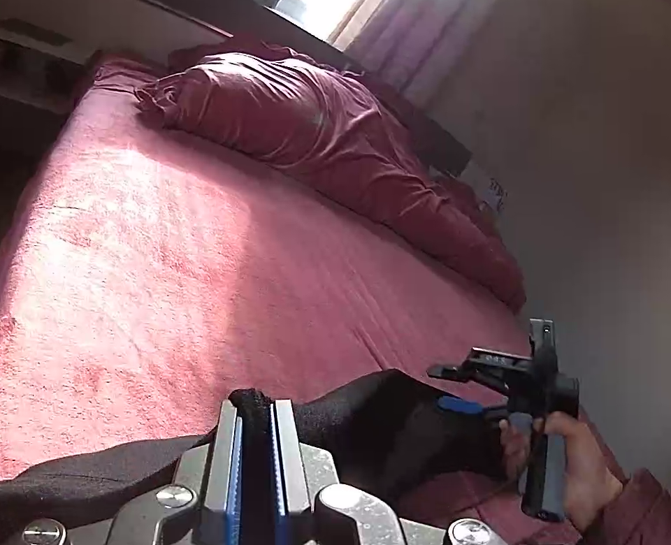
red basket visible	No
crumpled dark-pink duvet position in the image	column 300, row 115
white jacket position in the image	Not found
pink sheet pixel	column 160, row 263
